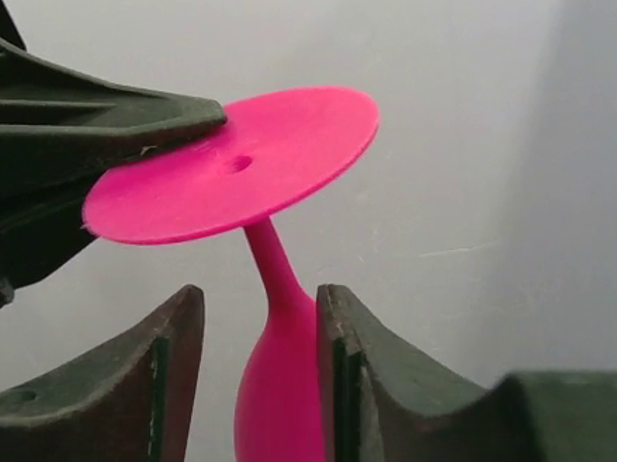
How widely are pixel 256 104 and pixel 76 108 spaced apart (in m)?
0.051

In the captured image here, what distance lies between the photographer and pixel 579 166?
0.688 m

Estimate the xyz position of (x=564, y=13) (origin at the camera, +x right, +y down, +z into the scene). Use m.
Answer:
(0.293, -0.250, 0.639)

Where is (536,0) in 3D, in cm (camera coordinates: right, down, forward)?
(25.5, -25.8, 62.3)

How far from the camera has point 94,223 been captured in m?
0.117

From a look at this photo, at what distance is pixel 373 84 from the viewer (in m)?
0.572

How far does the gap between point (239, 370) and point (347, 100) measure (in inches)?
18.88

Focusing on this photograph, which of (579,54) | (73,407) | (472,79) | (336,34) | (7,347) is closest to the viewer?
(73,407)

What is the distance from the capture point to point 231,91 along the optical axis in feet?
1.713

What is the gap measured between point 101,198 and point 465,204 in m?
0.559

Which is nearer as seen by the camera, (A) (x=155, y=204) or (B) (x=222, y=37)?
(A) (x=155, y=204)

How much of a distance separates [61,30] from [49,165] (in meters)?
0.387

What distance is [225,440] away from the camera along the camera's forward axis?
1.912 feet

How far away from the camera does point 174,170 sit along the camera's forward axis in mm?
135

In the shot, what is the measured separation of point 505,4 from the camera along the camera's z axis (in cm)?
61.0

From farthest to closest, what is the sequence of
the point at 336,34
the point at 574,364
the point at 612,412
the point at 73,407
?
the point at 574,364 → the point at 336,34 → the point at 73,407 → the point at 612,412

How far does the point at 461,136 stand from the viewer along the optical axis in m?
0.621

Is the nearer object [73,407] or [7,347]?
[73,407]

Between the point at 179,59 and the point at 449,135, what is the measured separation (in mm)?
300

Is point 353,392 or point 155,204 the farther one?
point 155,204

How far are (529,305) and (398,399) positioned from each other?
0.689m

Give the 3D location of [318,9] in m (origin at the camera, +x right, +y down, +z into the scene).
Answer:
(0.009, -0.216, 0.537)

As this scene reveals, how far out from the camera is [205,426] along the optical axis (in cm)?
57.3
